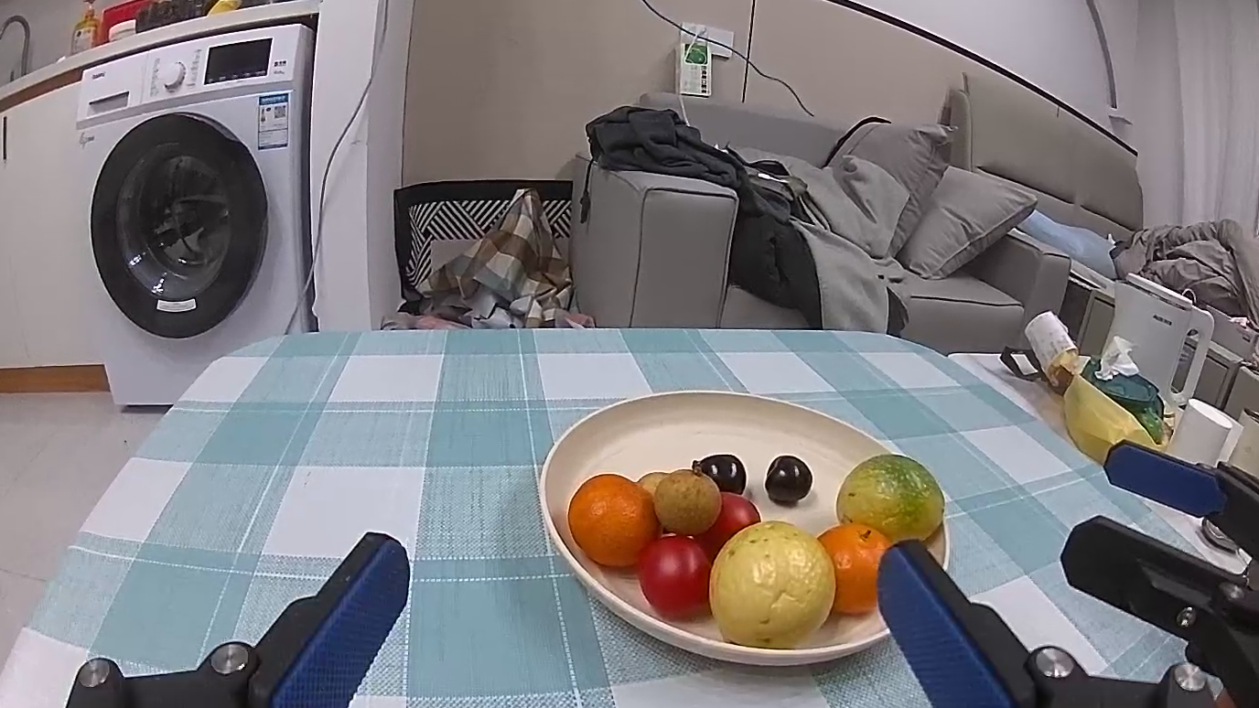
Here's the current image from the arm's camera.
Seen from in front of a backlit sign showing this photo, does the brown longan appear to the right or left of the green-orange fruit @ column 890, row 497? left
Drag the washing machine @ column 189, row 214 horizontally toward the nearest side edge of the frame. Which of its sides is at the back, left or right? right
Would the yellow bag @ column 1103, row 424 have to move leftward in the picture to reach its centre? yes
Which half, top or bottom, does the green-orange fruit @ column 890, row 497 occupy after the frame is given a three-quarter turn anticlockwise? bottom
